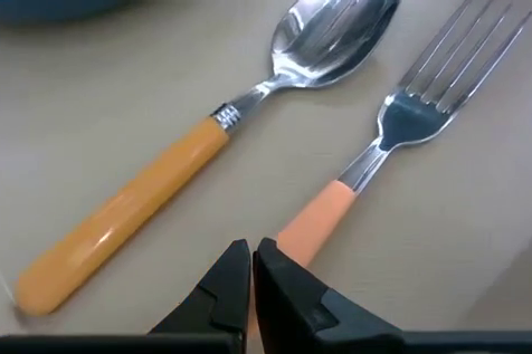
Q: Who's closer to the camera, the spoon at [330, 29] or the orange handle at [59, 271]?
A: The orange handle is the nearer one.
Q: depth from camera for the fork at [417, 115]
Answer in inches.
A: Close to 5.7 in.
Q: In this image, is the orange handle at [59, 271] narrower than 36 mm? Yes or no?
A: Yes
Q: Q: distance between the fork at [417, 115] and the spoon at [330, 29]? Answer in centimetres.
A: Estimated: 5.6 cm.
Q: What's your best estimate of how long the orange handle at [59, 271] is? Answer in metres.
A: Looks like 0.105 m.
